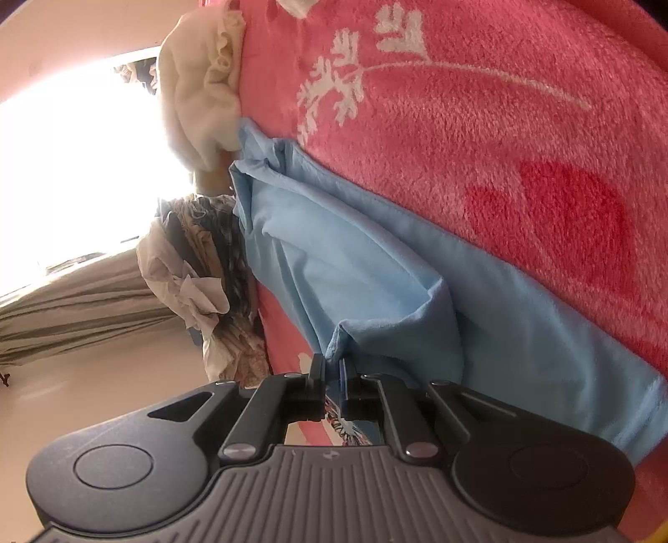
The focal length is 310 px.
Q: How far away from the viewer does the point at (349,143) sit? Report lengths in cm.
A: 19.7 cm or so.
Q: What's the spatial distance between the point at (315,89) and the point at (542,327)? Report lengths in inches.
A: About 9.0 in, straight-line.
